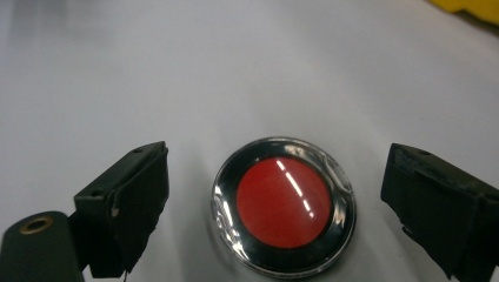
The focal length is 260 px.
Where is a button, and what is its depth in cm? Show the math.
Position in the image: (284, 205)
Edge pixels: (212, 207), (354, 207)
Size in the image = 354 − 212 = 142 px
Real size ≈ 6.0 cm
Distance = focal length × real size / size in the image = 260 × 6.0 / 142 = 11.0 cm
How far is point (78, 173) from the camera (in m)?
0.125
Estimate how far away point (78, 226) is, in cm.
6.2
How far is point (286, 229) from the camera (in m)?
0.102
